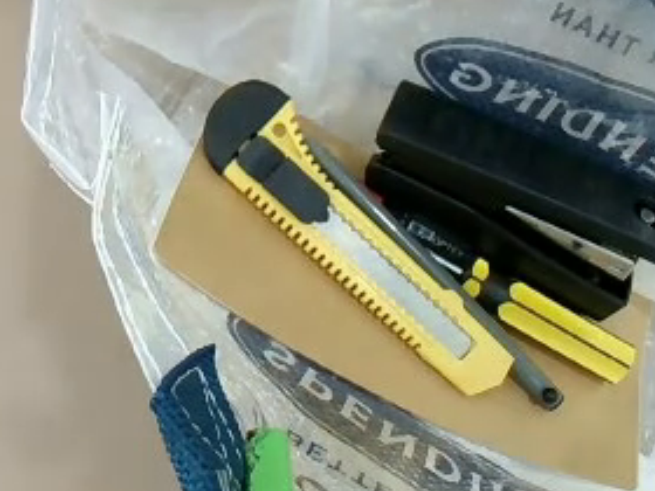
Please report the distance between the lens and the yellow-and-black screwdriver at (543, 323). 0.235 m
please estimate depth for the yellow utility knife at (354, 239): 0.217 m
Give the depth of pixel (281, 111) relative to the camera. 0.218 m
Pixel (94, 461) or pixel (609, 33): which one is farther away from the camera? pixel (94, 461)
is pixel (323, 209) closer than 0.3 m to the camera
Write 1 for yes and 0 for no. 1
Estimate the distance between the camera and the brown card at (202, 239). 0.201 m
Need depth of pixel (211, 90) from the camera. 0.229 m
